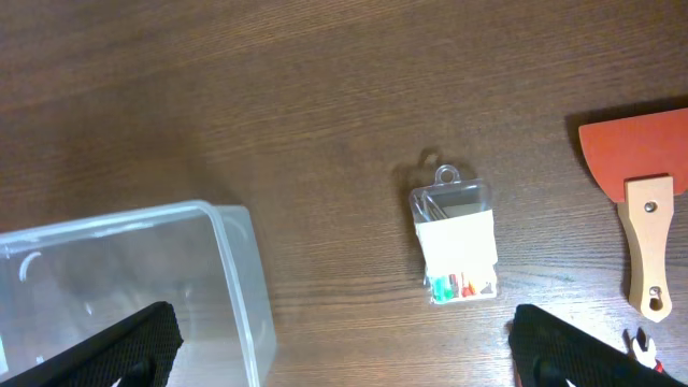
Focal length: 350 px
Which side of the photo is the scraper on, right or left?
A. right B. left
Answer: A
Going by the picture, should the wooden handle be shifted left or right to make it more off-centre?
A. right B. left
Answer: A
